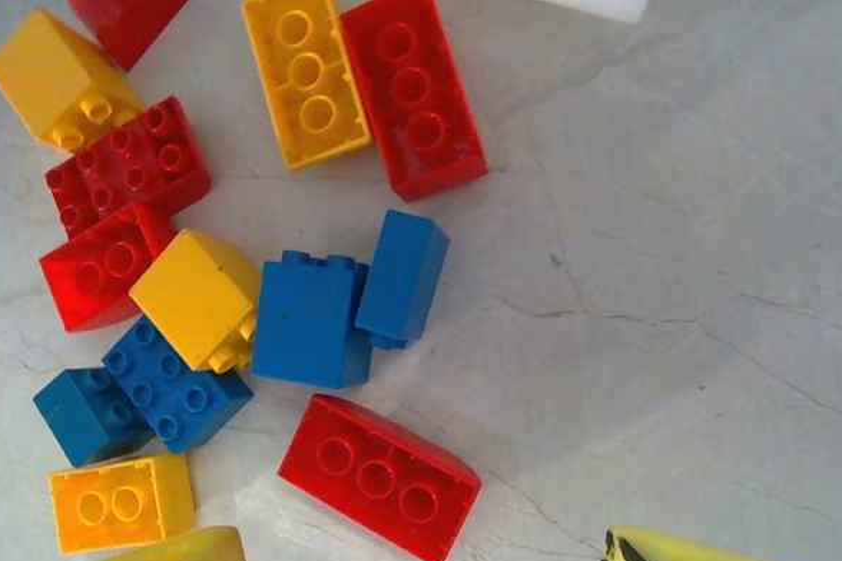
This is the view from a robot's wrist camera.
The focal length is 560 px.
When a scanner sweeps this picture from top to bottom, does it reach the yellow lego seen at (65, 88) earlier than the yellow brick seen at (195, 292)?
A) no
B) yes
B
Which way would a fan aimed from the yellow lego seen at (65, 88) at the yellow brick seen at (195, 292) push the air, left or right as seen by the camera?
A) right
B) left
A
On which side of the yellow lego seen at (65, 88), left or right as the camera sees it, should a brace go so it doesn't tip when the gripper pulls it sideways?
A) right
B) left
A
